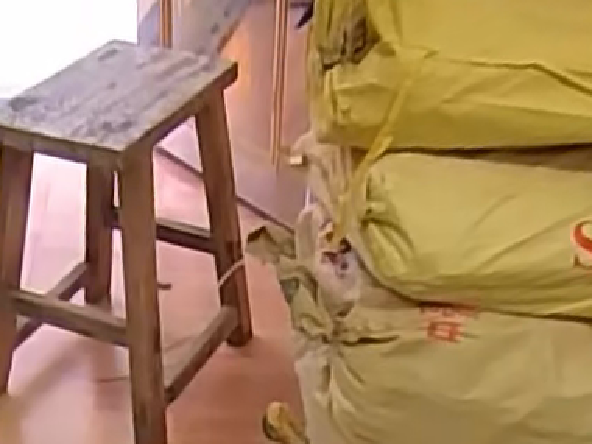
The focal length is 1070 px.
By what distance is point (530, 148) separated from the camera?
1061mm

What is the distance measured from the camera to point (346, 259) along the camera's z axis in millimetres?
1185

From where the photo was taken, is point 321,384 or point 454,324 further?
point 321,384

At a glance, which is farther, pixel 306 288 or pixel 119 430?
pixel 119 430

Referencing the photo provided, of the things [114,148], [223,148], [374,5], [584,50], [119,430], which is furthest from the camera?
[119,430]

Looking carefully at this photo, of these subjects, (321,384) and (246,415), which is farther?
(246,415)

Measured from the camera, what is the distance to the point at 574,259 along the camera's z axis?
3.466 ft

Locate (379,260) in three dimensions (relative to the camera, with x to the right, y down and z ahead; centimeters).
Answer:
(8.0, 3.8, 104.0)

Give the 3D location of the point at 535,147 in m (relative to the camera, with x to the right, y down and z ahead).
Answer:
(0.233, -0.073, 1.061)

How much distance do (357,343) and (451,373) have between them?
103 mm

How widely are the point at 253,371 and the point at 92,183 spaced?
0.451m

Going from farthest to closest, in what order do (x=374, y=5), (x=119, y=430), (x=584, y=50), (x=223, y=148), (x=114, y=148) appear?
1. (x=119, y=430)
2. (x=223, y=148)
3. (x=114, y=148)
4. (x=374, y=5)
5. (x=584, y=50)

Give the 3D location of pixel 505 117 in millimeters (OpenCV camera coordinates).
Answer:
(198, -99, 1026)

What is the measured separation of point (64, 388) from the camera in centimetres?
188.4

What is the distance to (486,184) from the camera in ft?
3.542

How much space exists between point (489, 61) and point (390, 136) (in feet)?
0.389

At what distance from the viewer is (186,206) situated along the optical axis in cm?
251.1

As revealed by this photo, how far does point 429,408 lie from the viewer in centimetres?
109.0

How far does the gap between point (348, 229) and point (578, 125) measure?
24.0cm

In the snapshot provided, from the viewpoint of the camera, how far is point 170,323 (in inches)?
87.62

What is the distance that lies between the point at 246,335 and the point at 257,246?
21.55 inches

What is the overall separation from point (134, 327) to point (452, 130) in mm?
758

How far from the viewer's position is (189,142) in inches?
100.21
